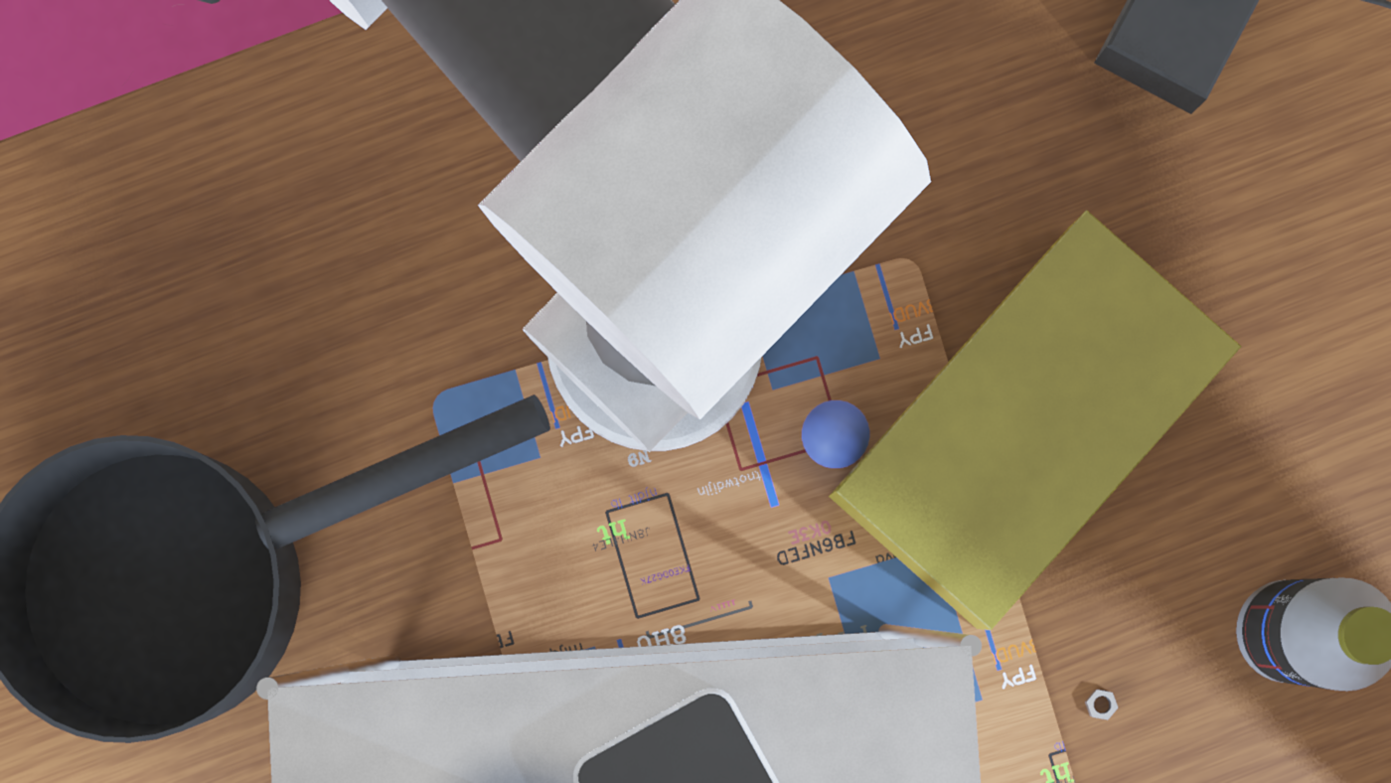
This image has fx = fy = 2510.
**is the box seen at [1034, 421] further away than 200 cm from cam**
Nope.

**is the pot seen at [176, 573] further away than 72 cm from cam**
Yep.

**is the surface at [582, 713] further away than 66 cm from cam**
Yep.

**is the ball seen at [836, 434] further away than 310 cm from cam**
Nope.

